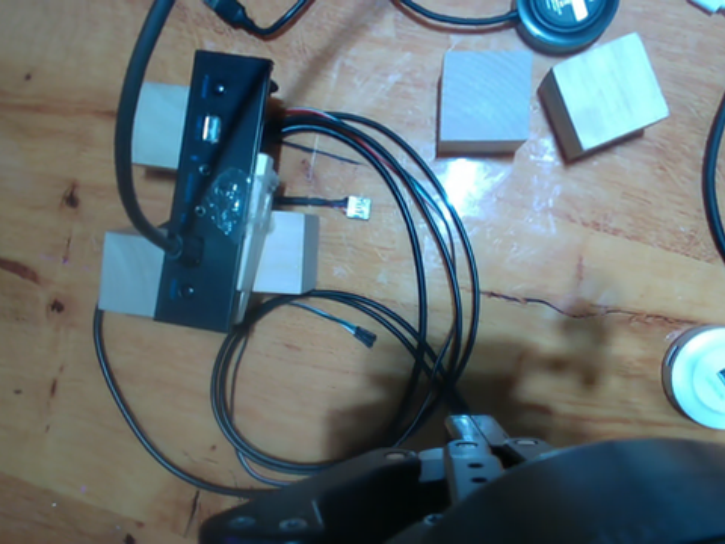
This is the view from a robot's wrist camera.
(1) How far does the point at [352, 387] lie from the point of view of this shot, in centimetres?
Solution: It's 44.4 centimetres away.
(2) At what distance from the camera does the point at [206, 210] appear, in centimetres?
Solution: Around 36.5 centimetres.
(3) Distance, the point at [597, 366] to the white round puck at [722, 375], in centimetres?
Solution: The distance is about 6.9 centimetres.
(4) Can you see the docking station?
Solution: Yes.
